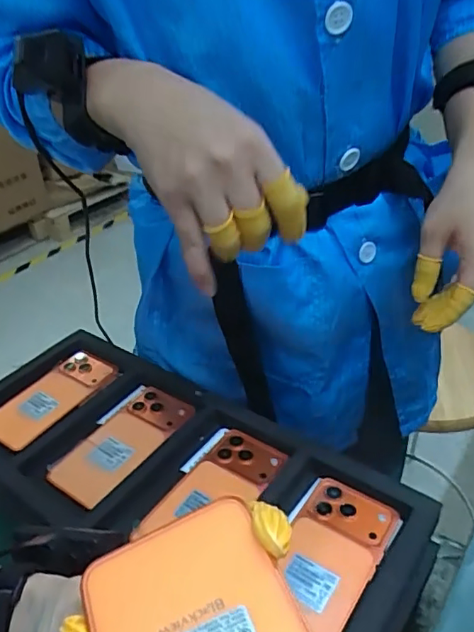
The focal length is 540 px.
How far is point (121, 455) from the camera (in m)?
0.577
